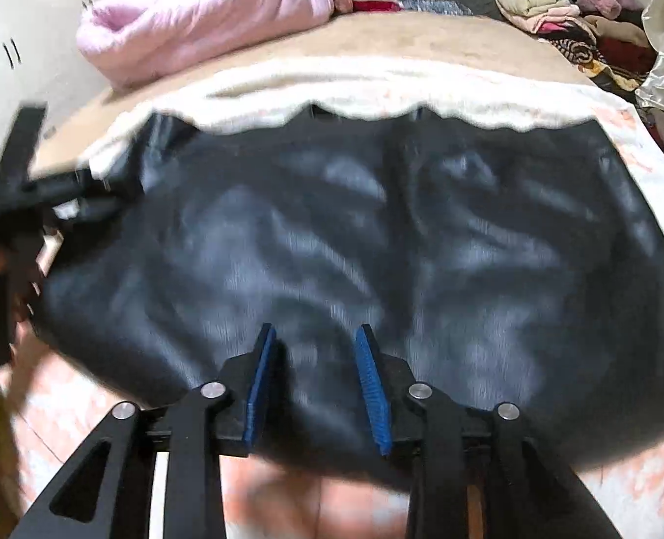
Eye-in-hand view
What is the Euclidean distance between the surface at (266, 98) and the surface at (485, 40)? (in mm) 769 mm
What is the Euclidean distance between the surface at (152, 49) and the surface at (179, 230)? (in mm) 912 mm
What is the Euclidean distance between the surface at (454, 496) and the surface at (542, 378)? (in mm) 82 mm
Which is nearer to us in this shot, the surface at (485, 40) or the surface at (542, 378)? the surface at (542, 378)
Depth check: is the surface at (454, 496) in front of the surface at (266, 98) from the camera's point of view? Reply YES or NO. YES
